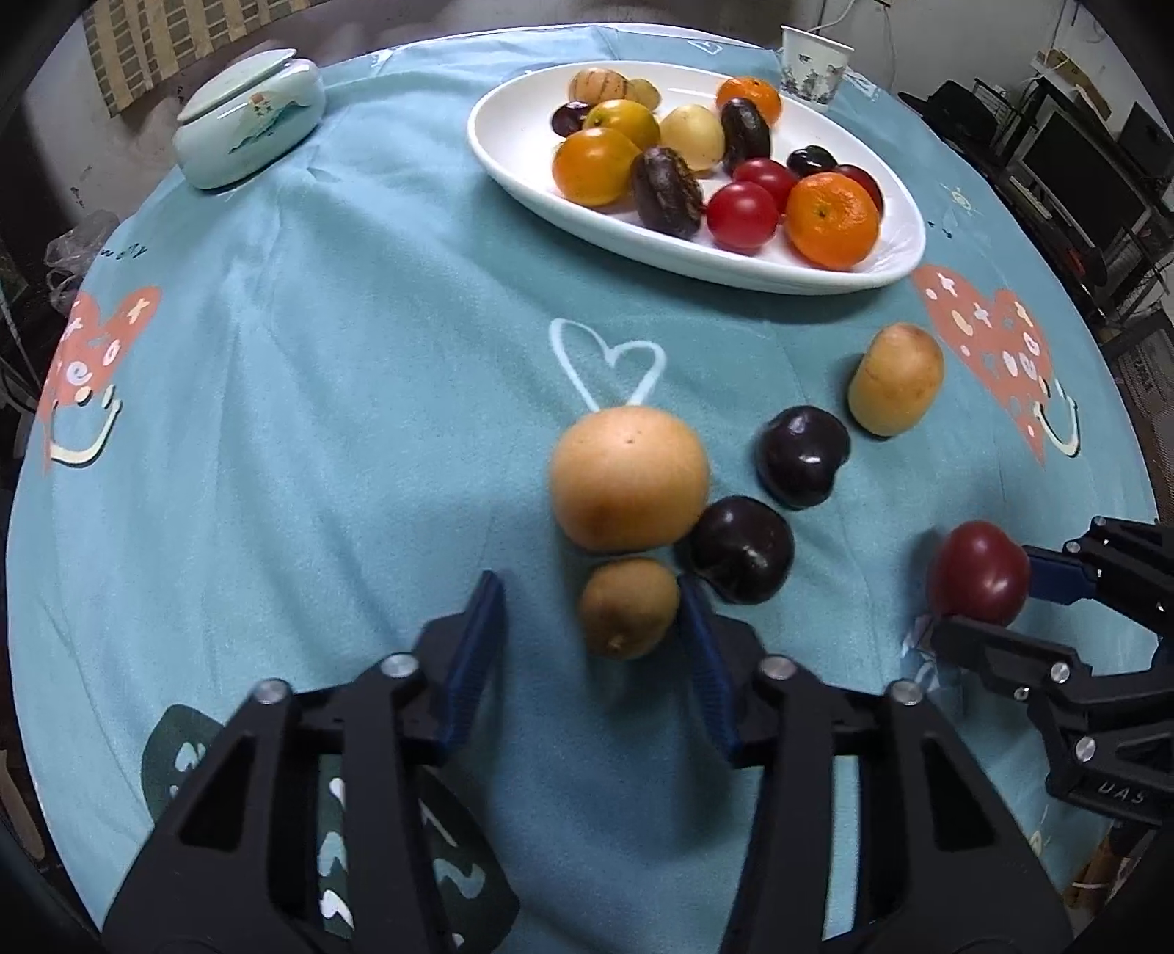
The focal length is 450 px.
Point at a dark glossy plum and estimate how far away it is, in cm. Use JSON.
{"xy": [739, 548], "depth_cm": 11.5}
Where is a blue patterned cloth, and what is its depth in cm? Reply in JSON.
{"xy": [328, 346], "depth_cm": 15.3}
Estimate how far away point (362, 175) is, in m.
0.198
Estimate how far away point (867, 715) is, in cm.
6.6
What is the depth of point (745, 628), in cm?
9.3
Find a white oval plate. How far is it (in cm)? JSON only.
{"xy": [511, 137], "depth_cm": 19.3}
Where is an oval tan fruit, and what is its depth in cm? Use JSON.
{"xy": [629, 472], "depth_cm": 11.1}
